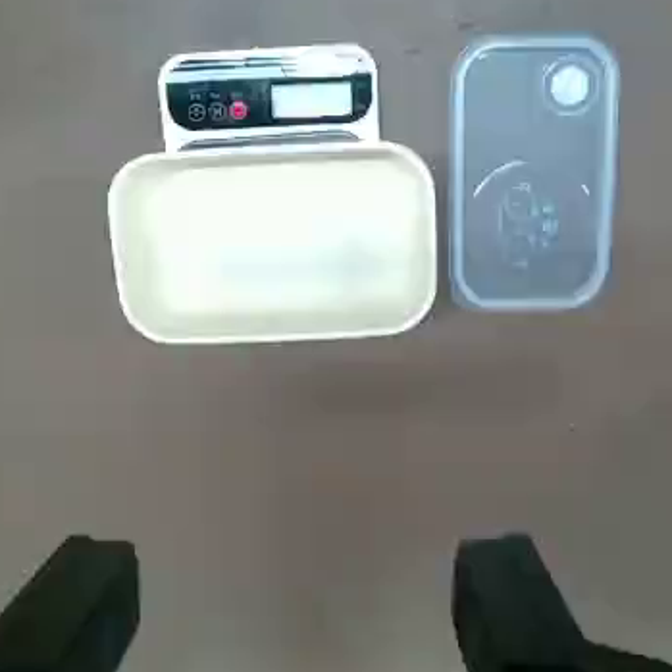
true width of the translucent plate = 12 cm
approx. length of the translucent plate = 19 cm
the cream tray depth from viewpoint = 50 cm
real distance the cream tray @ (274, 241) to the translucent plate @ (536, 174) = 19 cm
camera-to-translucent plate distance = 53 cm
